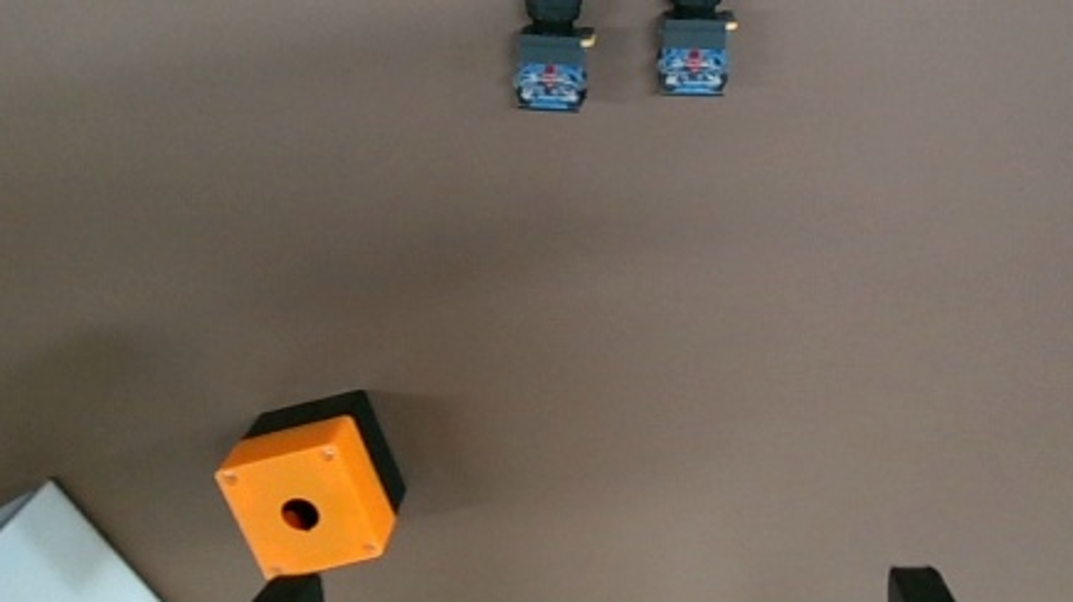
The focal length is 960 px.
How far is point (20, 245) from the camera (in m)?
0.546
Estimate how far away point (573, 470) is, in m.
0.606
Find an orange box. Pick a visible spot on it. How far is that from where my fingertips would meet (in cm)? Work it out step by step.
Where the fingertips would meet: pixel (608, 586), depth ≈ 16.4 cm
Orange box: pixel (307, 494), depth ≈ 53.4 cm
Forward = object depth - fingertip depth = 53.4 - 16.4 = 37.0 cm
Right of the fingertips ≈ -19.4 cm
Down from the fingertips ≈ 8.4 cm
Distance = √(forward² + right² + down²) = √(37.0² + (-19.4)² + 8.4²) = 42.6 cm
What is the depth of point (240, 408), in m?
0.585
